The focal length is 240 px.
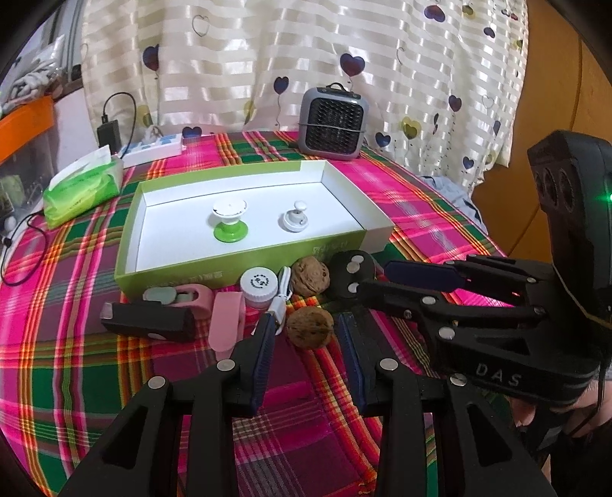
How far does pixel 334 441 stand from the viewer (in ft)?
0.35

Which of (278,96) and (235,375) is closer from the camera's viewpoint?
(235,375)

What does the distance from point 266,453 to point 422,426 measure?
9.8 centimetres

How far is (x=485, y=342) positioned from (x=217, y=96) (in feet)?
1.83

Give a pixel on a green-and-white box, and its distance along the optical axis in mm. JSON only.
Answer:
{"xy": [236, 263], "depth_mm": 162}

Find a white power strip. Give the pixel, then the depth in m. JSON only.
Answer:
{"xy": [153, 147], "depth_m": 0.324}

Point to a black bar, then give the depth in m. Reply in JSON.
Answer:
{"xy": [149, 321], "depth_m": 0.117}

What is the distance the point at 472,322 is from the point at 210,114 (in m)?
0.56

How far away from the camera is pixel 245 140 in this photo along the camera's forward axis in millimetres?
443

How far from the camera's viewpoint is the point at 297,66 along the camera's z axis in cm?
38.9

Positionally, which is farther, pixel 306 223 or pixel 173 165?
pixel 173 165

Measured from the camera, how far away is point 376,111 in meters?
0.52

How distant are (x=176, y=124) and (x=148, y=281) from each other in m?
0.44

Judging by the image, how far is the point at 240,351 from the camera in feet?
0.29

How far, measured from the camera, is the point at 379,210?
0.741 feet

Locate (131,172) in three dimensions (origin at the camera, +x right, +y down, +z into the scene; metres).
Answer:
(-0.301, -0.151, 0.304)

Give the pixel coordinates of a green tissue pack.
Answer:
(82, 189)

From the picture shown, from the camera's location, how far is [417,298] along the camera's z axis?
11.4 centimetres

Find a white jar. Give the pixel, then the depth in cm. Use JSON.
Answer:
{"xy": [259, 284], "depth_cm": 16.1}

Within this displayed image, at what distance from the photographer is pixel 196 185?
0.813 feet

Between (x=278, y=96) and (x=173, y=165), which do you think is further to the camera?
(x=278, y=96)

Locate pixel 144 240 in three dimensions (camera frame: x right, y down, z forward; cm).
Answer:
(-16.1, -1.9, 19.4)

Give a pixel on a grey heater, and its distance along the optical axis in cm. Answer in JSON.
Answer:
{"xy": [332, 128], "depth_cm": 36.3}
